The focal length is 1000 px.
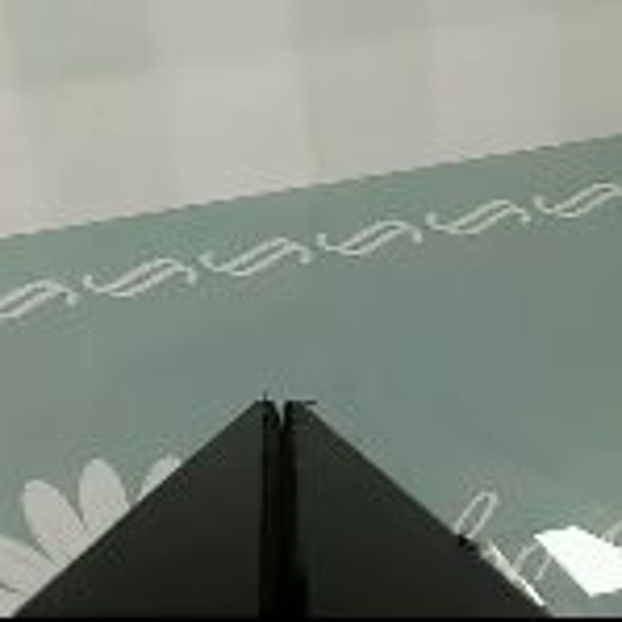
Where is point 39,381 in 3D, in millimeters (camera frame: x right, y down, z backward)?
(-80, 21, -294)

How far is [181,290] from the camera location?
296 millimetres

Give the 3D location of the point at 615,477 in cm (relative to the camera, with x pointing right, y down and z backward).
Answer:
(10.4, 5.7, -34.5)

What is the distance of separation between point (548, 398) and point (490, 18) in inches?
4.86

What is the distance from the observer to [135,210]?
11.30 inches

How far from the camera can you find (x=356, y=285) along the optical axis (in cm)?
30.8

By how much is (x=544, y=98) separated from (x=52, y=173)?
14.8 cm

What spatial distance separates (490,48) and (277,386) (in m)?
0.121

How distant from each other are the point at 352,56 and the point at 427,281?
73mm

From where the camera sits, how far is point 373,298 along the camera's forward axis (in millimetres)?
310

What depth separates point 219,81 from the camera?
0.282 metres

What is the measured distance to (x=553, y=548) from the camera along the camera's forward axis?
0.347 m

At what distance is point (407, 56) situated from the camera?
292 mm

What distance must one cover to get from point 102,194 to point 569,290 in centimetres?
15.0

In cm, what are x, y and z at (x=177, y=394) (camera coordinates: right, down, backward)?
(-4.0, 2.5, -30.4)

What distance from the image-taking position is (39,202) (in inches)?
11.05

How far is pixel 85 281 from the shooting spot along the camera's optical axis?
28.9 centimetres

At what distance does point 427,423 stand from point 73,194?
13.3 centimetres
